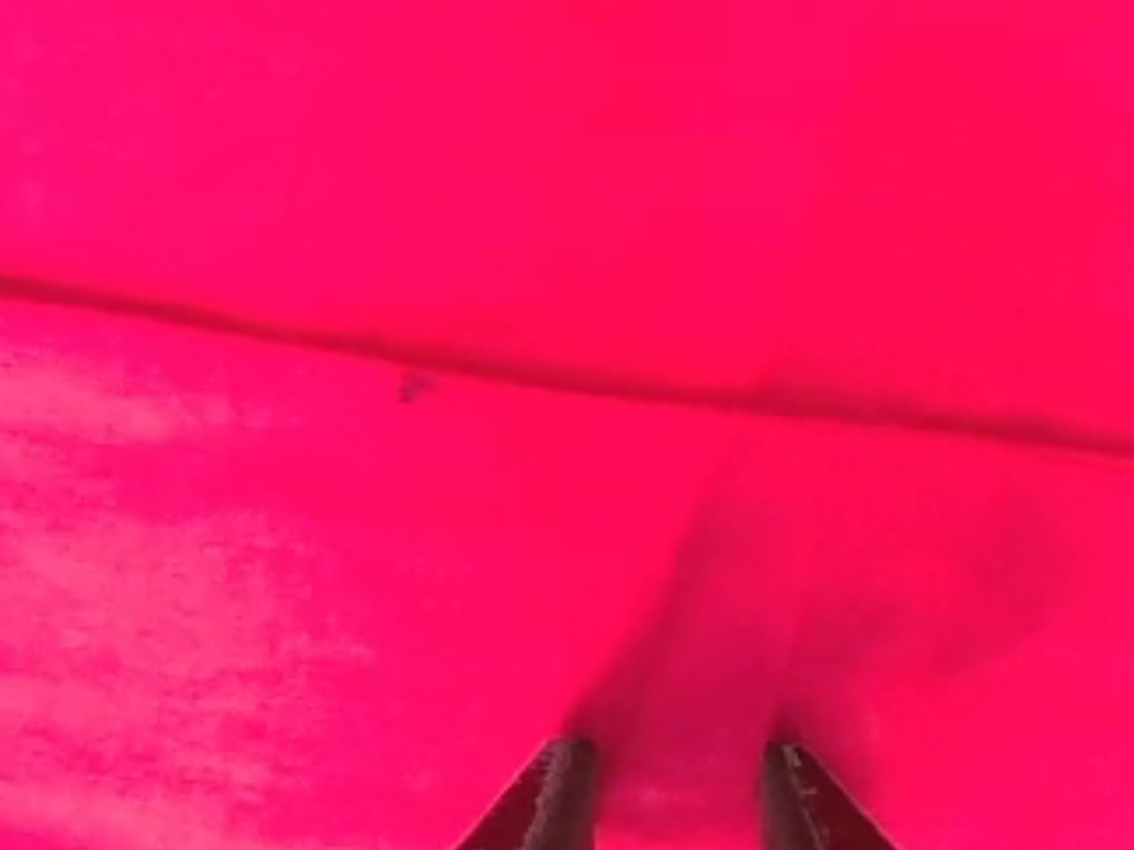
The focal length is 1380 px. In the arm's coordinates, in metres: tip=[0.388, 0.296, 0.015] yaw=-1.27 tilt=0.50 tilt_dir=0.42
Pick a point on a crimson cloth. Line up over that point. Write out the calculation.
Crimson cloth: pixel (274, 278)
Spot straight below the gripper: (673, 775)
Error right in the image ≈ -0.038 m
Error up in the image ≈ 0.054 m
Image right, in the arm's axes = (cos(yaw), sin(yaw)) = (cos(-1.27), sin(-1.27)) = (0.296, -0.955)
Image up, in the arm's axes = (-sin(yaw), cos(yaw)) = (0.955, 0.296)
Move = error right × image right + error up × image up = -0.038 × (0.296, -0.955) + 0.054 × (0.955, 0.296) = (0.040, 0.052) m
Goal = tip + move = (0.388, 0.296) + (0.040, 0.052) = (0.428, 0.348) m
Distance to move = √(0.040² + 0.052²) = 0.066 m
Lined up before moving (within 0.02 m)? 0.066 ≥ 0.02, so no
